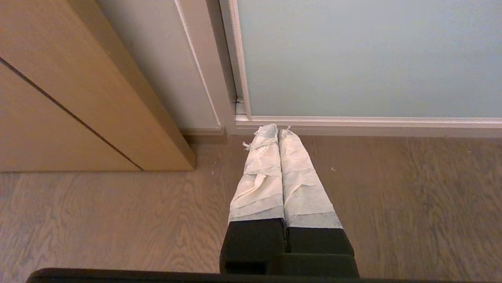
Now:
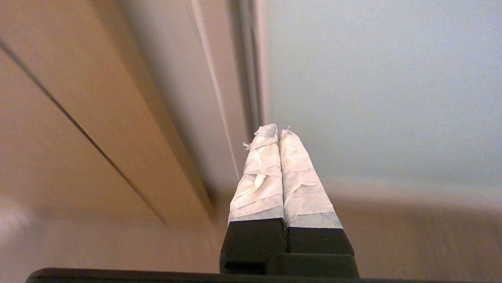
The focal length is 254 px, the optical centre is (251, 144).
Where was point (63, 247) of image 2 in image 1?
[34, 205]
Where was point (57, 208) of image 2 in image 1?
[15, 165]
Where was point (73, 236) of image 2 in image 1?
[42, 192]
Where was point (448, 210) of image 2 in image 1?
[434, 130]
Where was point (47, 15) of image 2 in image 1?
out of view
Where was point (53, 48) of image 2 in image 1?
out of view
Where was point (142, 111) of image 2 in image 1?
[65, 20]
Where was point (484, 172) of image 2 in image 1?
[476, 85]
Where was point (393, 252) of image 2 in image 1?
[378, 176]
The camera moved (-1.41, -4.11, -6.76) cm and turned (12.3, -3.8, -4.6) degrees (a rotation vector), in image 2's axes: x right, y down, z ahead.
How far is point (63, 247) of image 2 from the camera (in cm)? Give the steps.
Same point in image 1: (34, 205)
Lens distortion: small
With the camera's turn undone = (34, 205) rotated by (-12.3, 3.8, 4.6) degrees = (42, 244)
Shift in x = 42 − 63 = -21 px
Pixels from centre = 42 − 251 = -209 px
Depth = (focal length × move right − pixels from centre × move ahead) / shift = (254 × (-1.41) − (-209) × (-6.76)) / (-21) = (-358.14 − 1412.84) / (-21) = -1770.98 / (-21) = 84.3 cm
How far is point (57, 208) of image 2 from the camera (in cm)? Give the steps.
Same point in image 1: (15, 165)
Lens distortion: small
With the camera's turn undone = (15, 165) rotated by (-12.3, 3.8, 4.6) degrees = (35, 201)
Shift in x = 35 − 57 = -22 px
Pixels from centre = 35 − 251 = -216 px
Depth = (focal length × move right − pixels from centre × move ahead) / shift = (254 × (-1.41) − (-216) × (-6.76)) / (-22) = (-358.14 − 1460.16) / (-22) = -1818.3 / (-22) = 82.6 cm
